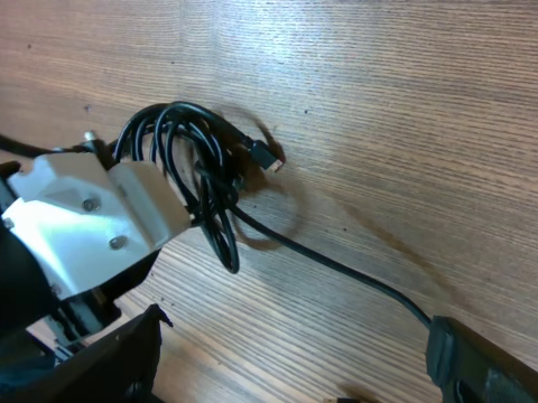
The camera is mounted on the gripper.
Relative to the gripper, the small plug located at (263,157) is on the left.
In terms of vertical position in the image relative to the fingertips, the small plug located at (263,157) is further up.
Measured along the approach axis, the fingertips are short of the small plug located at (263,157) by 20.0 centimeters.
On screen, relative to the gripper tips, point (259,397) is lower.
